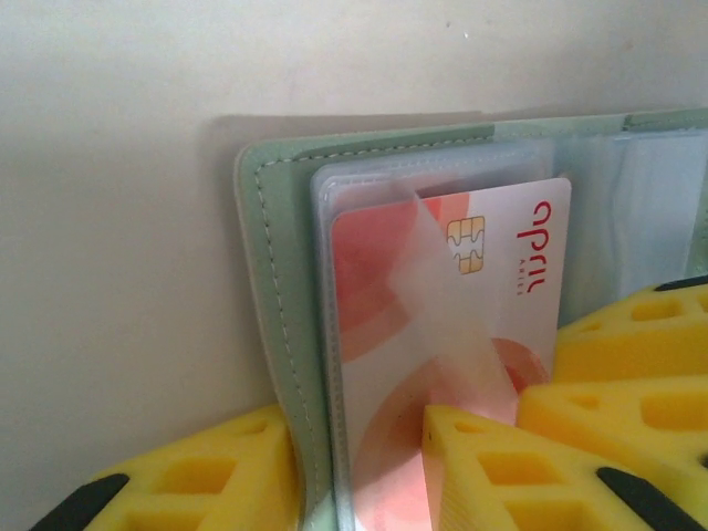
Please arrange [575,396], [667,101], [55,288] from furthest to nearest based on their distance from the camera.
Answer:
[667,101] > [575,396] > [55,288]

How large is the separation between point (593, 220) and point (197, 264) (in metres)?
0.106

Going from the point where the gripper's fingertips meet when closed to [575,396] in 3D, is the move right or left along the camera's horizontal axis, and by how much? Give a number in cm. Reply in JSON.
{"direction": "right", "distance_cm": 4.2}

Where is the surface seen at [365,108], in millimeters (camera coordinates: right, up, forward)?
(2, 30, 83)

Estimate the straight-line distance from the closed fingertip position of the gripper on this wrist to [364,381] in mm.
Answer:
16

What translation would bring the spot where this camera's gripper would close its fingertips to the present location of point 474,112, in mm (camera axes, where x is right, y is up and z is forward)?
(25, 69, 2)

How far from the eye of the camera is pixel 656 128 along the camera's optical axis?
0.125m

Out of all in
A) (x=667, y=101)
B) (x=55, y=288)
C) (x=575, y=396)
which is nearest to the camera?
(x=55, y=288)

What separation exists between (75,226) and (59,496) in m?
0.046

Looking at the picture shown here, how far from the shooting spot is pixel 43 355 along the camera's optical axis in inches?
2.61

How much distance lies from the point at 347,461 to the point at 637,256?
11.2cm

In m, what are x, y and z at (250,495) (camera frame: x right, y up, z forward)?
(-0.014, -0.031, 0.058)

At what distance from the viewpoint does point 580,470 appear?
6.3cm

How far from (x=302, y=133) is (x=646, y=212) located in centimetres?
11.3

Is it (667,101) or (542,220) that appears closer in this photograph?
(542,220)

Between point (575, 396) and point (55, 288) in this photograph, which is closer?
point (55, 288)

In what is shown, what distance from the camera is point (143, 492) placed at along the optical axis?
59 mm

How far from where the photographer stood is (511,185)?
8.8 cm

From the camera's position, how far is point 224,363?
0.266ft

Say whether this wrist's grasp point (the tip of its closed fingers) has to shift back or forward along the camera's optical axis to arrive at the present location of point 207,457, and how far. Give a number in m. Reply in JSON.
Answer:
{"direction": "back", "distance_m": 0.023}

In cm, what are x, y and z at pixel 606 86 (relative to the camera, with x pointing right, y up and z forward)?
(6.8, 4.8, 11.6)

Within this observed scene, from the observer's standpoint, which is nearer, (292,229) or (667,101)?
(292,229)

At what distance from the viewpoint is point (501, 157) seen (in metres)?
0.089

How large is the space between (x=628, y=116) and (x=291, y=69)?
0.094 m

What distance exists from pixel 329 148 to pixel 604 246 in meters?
0.095

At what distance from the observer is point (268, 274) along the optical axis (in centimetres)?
7.4

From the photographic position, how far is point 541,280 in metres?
0.099
